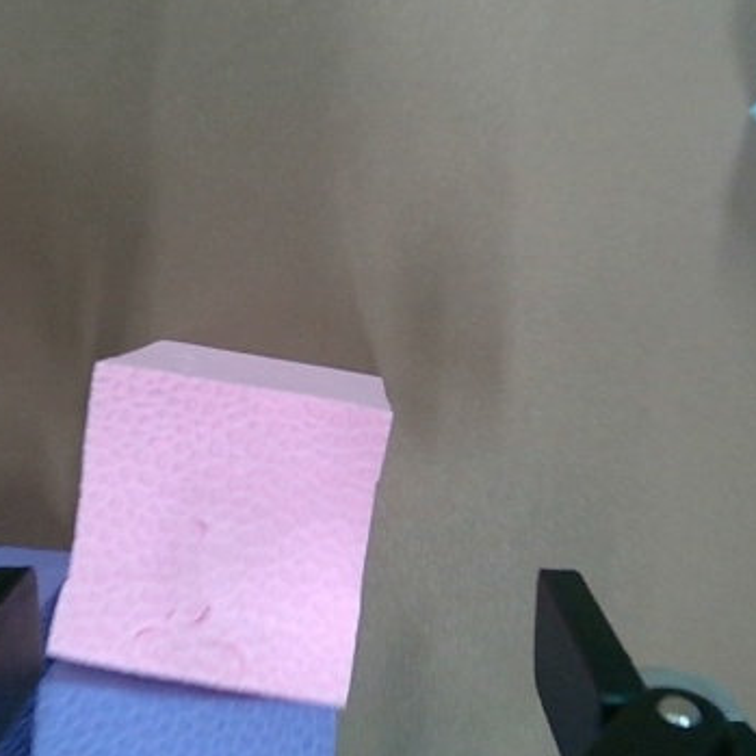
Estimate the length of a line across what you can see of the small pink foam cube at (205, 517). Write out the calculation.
Physical size ≈ 5.3 cm
Edges: (79, 496), (367, 544)
Size in the image = sqrt((367 - 79)^2 + (544 - 496)^2) = 292 px
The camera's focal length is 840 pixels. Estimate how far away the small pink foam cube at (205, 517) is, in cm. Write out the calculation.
Distance from the camera = focal length * physical size / size in the image = 840 * 5.3 / 292 = 15.2 cm
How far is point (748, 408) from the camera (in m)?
0.223
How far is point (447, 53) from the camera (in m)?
0.221
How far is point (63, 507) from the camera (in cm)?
22.3
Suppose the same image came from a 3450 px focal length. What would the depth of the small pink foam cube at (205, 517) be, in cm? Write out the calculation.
Distance from the camera = focal length * physical size / size in the image = 3450 * 5.3 / 292 = 62.6 cm
